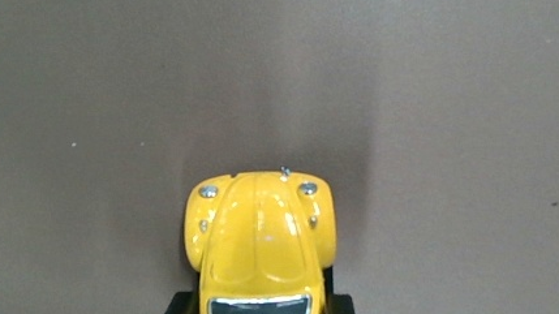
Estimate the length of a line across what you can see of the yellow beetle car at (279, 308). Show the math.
Real size ≈ 3.4 cm
Edge pixels: (201, 308), (323, 308)
Size in pixels = 323 - 201 = 122 px
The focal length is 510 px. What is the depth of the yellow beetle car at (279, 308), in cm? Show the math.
Distance from the camera = focal length · real size / size in pixels = 510 · 3.4 / 122 = 14.2 cm
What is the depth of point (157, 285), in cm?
17.0
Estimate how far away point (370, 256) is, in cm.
17.5
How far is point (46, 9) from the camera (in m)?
0.165
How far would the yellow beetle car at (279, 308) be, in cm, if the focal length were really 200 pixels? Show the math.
Distance from the camera = focal length · real size / size in pixels = 200 · 3.4 / 122 = 5.6 cm
